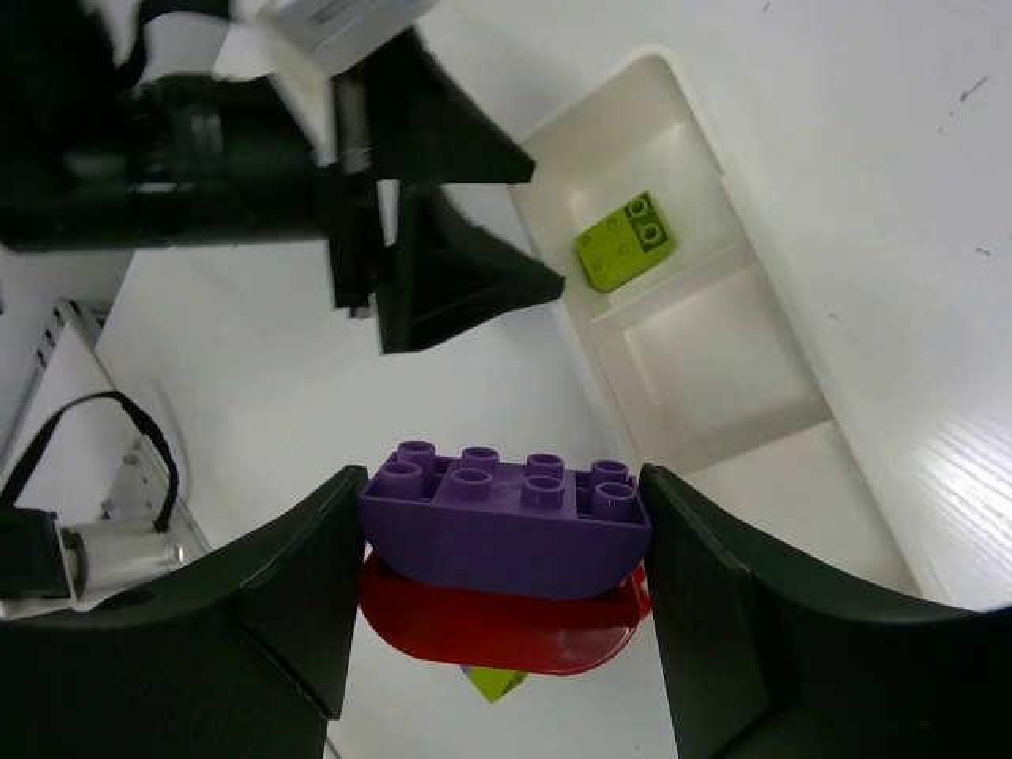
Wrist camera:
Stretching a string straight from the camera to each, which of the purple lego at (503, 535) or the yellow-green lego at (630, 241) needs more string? the yellow-green lego
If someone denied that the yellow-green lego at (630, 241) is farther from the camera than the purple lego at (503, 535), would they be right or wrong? wrong
